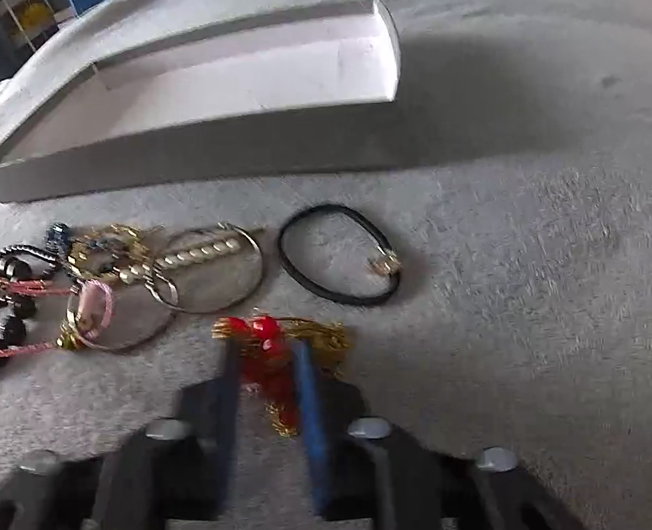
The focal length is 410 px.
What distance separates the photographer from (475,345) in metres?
0.128

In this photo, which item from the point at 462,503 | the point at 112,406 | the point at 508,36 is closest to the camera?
the point at 462,503

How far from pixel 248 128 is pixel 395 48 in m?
0.100

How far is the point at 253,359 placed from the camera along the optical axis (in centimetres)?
11.7

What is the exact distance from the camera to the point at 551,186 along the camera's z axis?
0.558ft

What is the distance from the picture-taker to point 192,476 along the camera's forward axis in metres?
0.066

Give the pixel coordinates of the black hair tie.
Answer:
[340,256]

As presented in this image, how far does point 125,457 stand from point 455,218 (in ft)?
0.485

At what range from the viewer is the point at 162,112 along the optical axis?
0.278 metres

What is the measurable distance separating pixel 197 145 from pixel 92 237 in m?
0.072

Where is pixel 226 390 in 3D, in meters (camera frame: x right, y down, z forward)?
(-0.023, 0.030, 0.091)

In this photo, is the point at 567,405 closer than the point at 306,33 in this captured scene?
Yes

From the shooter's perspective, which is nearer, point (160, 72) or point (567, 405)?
point (567, 405)

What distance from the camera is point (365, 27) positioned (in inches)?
11.66

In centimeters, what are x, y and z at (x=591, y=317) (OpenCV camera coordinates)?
(9.7, 1.9, 12.5)

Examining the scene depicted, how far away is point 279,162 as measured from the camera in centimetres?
19.5

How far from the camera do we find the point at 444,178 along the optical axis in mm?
184

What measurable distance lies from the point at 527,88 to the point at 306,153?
0.539 feet
